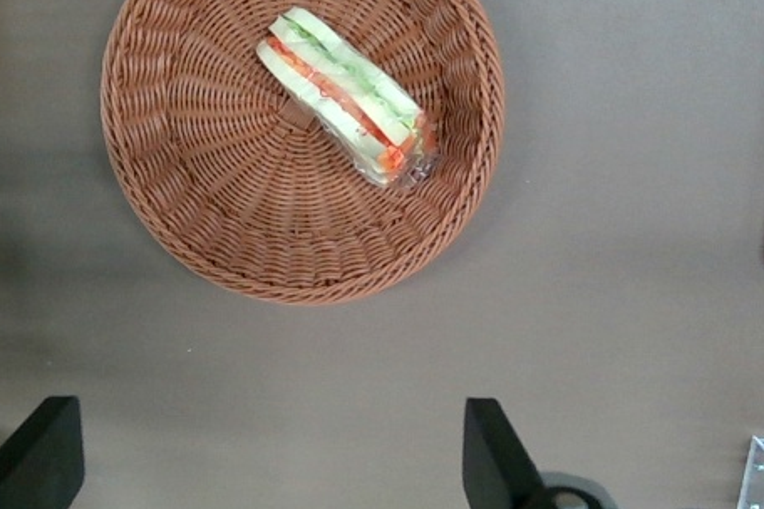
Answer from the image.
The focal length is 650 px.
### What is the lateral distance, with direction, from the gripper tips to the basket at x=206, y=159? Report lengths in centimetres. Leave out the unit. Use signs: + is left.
8.2

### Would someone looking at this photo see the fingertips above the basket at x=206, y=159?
no

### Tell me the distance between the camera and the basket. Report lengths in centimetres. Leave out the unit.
52.7

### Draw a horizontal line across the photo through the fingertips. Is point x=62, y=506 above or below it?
below

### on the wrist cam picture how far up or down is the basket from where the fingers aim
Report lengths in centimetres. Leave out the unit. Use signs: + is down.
-2.3

